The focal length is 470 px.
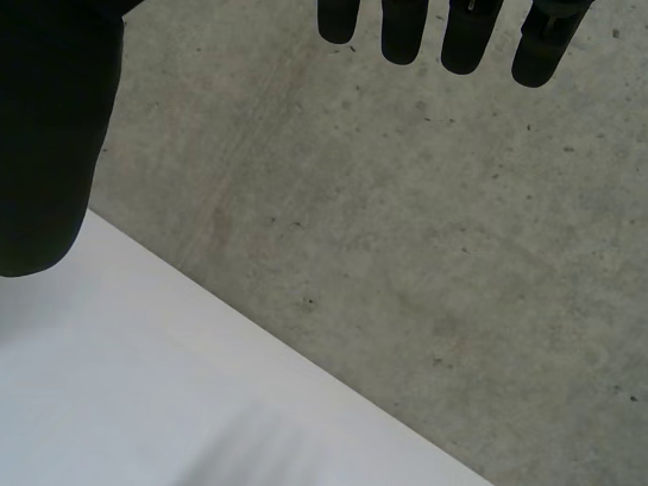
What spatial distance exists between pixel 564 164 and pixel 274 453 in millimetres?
503

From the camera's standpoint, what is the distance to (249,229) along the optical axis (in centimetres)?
72.1

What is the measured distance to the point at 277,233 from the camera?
71.2 centimetres

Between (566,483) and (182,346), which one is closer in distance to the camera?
(182,346)

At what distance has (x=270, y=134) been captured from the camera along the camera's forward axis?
0.699 m

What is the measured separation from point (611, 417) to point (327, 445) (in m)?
0.393

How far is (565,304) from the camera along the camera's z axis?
0.633m

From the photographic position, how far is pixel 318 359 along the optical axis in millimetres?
716

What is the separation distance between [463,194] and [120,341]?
468mm

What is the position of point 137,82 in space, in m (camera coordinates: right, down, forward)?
(-0.301, -0.258, 0.738)

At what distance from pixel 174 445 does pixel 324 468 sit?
0.542 feet

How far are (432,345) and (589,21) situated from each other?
0.475m

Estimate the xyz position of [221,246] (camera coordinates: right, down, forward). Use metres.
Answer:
(-0.160, 0.005, 0.733)

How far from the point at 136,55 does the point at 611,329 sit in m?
0.806

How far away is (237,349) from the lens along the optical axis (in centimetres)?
62.0

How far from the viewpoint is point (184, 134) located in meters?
0.729

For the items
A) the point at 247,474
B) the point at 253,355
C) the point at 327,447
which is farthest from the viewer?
the point at 253,355

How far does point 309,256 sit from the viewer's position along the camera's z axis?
704 mm

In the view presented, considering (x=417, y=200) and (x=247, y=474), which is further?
(x=417, y=200)

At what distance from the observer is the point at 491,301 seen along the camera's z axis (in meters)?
0.653

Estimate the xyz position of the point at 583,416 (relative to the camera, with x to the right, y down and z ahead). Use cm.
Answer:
(35.0, 23.5, 64.2)

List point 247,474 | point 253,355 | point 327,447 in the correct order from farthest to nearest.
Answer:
point 253,355 > point 327,447 > point 247,474

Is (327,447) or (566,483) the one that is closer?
(327,447)
